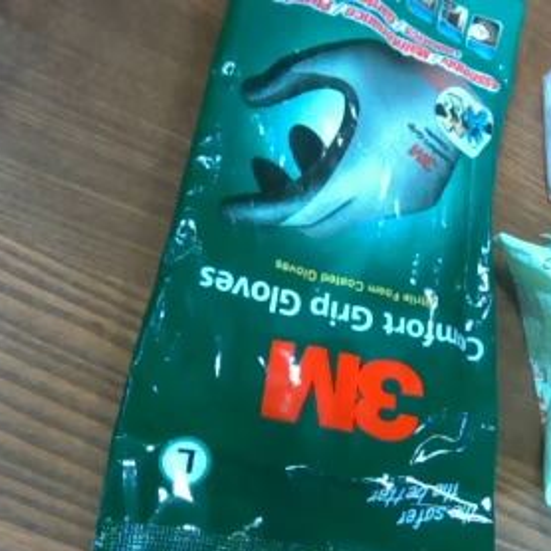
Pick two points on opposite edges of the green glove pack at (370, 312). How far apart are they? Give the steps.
True span ~ 13.2 cm
Opposite edges: (151, 302), (494, 319)
Span in the image = sqrt((494 - 151)**2 + (319 - 302)**2) = 343 px
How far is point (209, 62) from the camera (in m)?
0.261
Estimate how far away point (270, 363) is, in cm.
22.3
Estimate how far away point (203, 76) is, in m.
0.258
